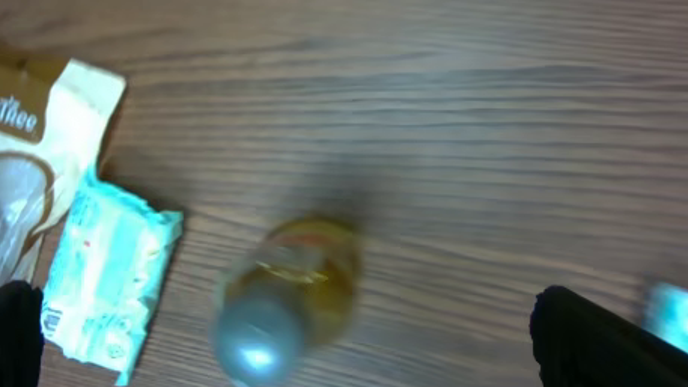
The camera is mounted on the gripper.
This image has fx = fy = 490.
Q: The teal packet @ [101, 292] narrower than 0.1 m?
1) Yes 2) No
A: 1
Q: Thinking about the teal packet @ [101, 292], would the bottle @ [285, 292] need to go farther away from the camera or closer to the camera to end up in the same spot?
1) closer 2) farther
A: 2
Q: To reach the grey cap @ [262, 330], does the teal packet @ [101, 292] need to go left or right, judging by the image?
1) right 2) left
A: 1
